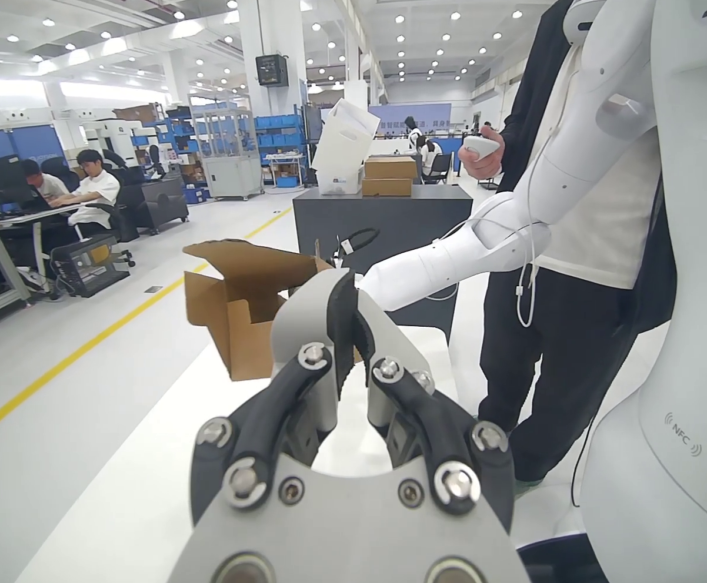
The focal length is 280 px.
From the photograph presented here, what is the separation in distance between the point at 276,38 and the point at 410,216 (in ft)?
21.482

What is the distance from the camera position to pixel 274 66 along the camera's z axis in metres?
5.441

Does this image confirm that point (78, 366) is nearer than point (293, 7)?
Yes

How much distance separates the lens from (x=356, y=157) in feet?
3.876

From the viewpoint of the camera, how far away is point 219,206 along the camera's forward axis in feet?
17.184

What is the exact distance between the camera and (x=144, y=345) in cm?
172.9

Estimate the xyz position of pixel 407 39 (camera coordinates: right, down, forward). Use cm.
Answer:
(121.7, -571.8, 615.5)

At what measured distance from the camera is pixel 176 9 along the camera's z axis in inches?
196.72

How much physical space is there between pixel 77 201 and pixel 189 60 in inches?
212.20

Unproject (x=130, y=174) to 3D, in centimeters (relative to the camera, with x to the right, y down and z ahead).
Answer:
(-289.9, -153.0, 350.4)

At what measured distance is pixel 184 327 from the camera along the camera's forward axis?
6.263 feet

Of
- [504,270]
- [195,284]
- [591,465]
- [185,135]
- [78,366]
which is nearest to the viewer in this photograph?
[195,284]

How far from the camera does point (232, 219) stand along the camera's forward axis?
439.8cm

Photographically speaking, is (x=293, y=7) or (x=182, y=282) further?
(x=293, y=7)

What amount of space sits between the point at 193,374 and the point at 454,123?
7.570 m

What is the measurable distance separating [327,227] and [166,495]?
102.2 centimetres

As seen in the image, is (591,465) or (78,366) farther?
(78,366)

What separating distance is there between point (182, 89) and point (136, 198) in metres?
4.033

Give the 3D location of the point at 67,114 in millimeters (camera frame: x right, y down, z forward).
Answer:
(-5131, -3182, 4564)

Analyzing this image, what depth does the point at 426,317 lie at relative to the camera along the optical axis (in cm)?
136.3

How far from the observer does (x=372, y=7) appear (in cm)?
587.0

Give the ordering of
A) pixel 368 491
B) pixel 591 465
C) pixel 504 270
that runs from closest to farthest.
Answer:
1. pixel 368 491
2. pixel 591 465
3. pixel 504 270

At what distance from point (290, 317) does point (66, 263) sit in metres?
3.144
